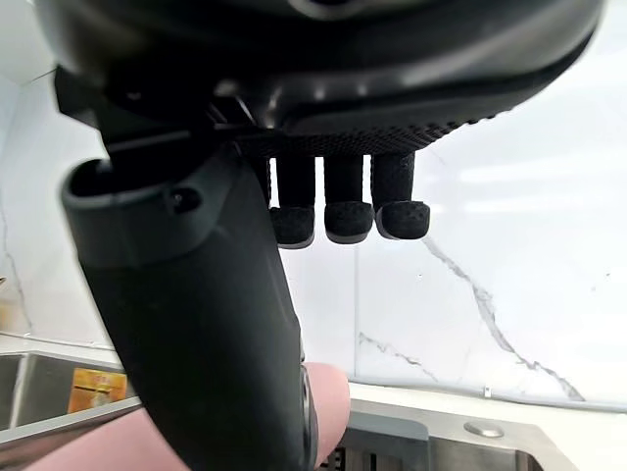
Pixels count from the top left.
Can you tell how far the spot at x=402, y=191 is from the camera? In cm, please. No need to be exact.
approximately 13 centimetres
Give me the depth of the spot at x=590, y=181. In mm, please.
approximately 352 millimetres
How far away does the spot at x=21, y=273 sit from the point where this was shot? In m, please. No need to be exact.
approximately 0.70 metres
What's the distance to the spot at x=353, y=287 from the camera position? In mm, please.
approximately 424 millimetres
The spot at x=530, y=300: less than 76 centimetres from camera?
yes
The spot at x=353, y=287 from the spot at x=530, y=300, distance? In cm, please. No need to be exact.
approximately 21 centimetres
